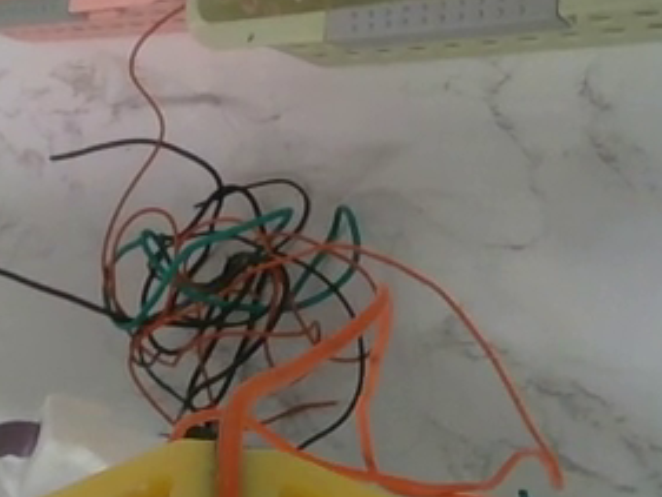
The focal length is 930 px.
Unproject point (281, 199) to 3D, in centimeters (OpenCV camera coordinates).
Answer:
(-2.3, -2.3, 41.7)

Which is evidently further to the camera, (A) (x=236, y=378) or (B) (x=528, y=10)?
(A) (x=236, y=378)

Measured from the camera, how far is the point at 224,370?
16.10 inches

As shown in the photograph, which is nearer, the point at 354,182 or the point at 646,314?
the point at 646,314

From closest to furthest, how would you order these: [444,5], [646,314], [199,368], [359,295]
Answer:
[444,5], [646,314], [359,295], [199,368]

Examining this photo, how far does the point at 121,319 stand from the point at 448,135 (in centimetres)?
18.3

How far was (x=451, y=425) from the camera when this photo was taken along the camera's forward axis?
0.363 metres

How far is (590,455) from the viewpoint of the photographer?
33.5 centimetres

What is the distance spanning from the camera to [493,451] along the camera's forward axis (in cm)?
35.3

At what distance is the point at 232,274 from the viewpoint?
411 millimetres

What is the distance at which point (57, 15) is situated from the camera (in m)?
0.395

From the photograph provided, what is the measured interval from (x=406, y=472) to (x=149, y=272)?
15.4 cm

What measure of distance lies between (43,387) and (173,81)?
0.575 feet

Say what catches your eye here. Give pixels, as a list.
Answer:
- orange cable [279,380]

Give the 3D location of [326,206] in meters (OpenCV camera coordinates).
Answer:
(-0.003, -0.019, 0.403)

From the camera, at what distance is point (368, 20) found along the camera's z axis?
30.1 centimetres

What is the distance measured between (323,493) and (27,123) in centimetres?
48.3

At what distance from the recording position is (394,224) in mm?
385
